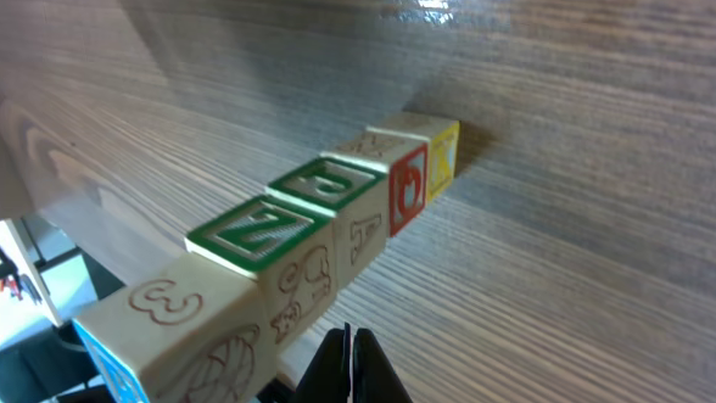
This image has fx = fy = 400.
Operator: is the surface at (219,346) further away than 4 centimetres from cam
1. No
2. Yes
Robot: 2
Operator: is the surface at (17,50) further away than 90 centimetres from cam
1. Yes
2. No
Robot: 2
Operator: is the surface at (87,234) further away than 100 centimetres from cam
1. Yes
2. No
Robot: 2
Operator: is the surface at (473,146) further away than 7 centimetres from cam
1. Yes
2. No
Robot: 1
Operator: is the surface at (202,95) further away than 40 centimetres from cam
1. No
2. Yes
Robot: 1
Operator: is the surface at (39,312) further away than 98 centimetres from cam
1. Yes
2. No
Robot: 1
